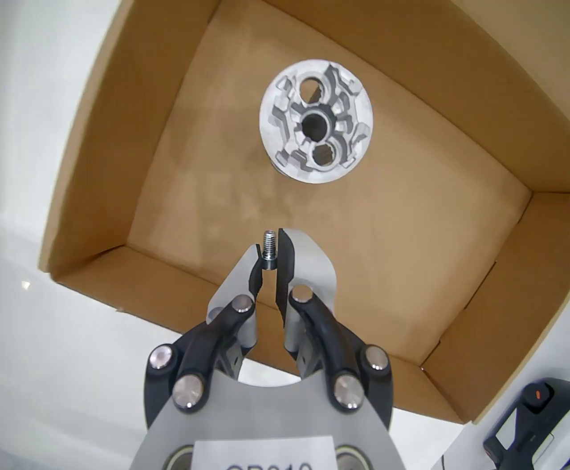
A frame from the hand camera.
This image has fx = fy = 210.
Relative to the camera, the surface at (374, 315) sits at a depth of 20.0 cm.
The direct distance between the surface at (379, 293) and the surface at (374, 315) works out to 2.3 cm.
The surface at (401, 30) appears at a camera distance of 11.0 cm.
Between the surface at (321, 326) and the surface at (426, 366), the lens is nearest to the surface at (321, 326).
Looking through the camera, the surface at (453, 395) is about 17.3 cm away.
